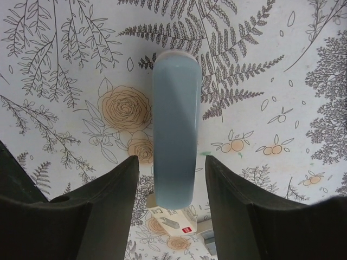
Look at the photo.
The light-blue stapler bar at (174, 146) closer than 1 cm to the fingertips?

No

